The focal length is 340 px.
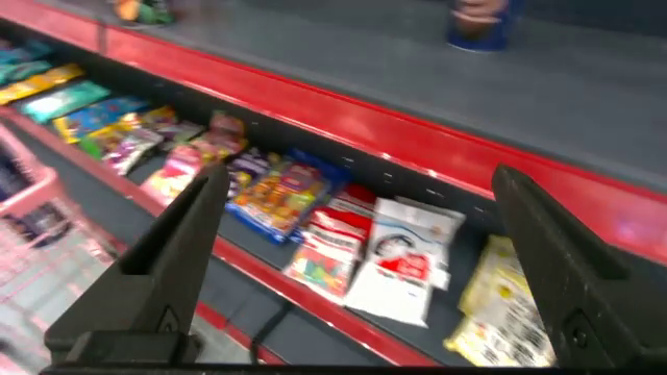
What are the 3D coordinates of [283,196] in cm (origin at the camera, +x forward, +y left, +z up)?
(73.9, 10.9, -1.6)

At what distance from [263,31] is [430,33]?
0.653ft

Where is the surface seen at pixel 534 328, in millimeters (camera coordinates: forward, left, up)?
(543, -311, -219)

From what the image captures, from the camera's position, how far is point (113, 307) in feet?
0.235

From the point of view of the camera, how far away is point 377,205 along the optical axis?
74.2 cm

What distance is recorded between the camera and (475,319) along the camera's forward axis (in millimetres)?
557

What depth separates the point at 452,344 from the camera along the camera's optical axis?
0.542m

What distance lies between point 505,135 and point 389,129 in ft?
0.285

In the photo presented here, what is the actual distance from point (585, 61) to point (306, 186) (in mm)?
527

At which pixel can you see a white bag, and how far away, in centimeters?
[409,255], 60.5 centimeters

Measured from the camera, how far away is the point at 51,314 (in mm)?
1126

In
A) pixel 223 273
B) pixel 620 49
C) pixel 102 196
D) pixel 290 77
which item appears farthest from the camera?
pixel 102 196

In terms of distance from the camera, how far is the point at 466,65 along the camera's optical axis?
345 millimetres

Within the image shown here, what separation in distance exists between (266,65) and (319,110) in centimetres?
7.4

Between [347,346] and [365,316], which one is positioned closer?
[365,316]

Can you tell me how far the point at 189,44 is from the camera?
375 millimetres

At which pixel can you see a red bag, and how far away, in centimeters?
[331,248], 63.6 centimeters

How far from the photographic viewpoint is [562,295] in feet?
0.289
